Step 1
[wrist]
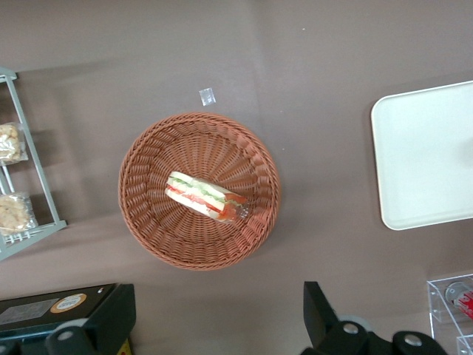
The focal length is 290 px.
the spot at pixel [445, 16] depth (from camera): 20 inches
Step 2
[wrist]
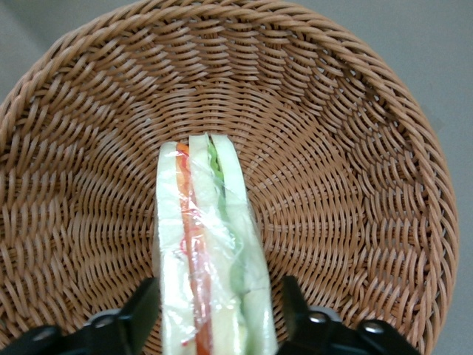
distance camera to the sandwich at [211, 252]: 5 inches
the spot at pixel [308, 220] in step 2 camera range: 8 inches
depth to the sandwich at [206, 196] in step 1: 19 inches
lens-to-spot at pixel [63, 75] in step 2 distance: 7 inches
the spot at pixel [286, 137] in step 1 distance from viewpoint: 22 inches
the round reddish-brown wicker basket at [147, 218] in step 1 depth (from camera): 22 inches
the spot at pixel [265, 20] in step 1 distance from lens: 21 inches
